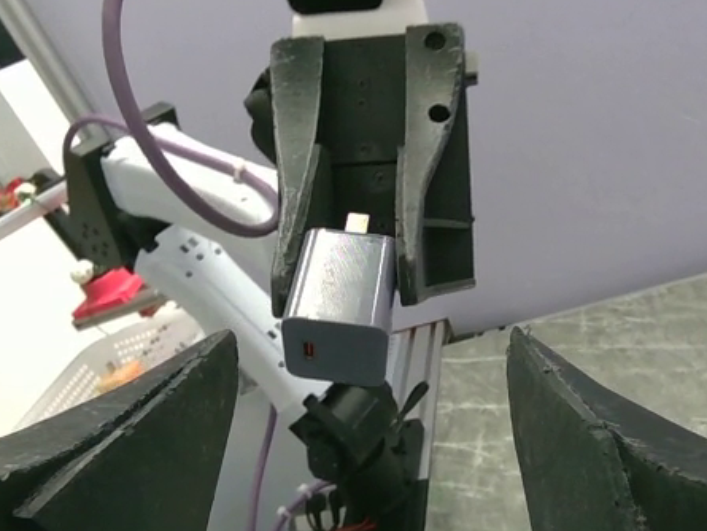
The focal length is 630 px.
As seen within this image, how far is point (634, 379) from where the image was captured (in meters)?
0.60

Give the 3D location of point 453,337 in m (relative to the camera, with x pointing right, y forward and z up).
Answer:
(0.135, 0.836, -0.097)

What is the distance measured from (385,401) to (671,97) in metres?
0.45

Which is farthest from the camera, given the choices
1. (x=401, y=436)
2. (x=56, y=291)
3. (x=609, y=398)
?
(x=56, y=291)

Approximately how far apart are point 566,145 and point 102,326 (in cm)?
107.5

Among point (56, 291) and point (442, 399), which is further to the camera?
point (56, 291)

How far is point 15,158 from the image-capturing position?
9.792 ft

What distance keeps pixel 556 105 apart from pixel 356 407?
0.40m

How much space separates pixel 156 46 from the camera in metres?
0.71

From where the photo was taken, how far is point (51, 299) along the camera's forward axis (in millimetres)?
1826

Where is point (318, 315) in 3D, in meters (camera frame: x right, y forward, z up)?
(-0.009, 0.160, -0.013)

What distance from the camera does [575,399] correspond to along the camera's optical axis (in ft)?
0.32

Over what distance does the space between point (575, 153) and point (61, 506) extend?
71.3 centimetres

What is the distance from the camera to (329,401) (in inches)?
20.79

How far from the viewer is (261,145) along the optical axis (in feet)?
1.24

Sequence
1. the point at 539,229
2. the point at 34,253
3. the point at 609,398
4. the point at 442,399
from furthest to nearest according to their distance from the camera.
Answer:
1. the point at 34,253
2. the point at 539,229
3. the point at 442,399
4. the point at 609,398

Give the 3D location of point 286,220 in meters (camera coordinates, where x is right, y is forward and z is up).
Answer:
(-0.020, 0.193, 0.014)

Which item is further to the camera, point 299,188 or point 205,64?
point 205,64

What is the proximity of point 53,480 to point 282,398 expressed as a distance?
1.530 feet

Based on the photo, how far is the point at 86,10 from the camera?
0.70m

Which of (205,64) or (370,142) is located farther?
(205,64)

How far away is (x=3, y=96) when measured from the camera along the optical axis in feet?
9.51

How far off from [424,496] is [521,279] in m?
0.32
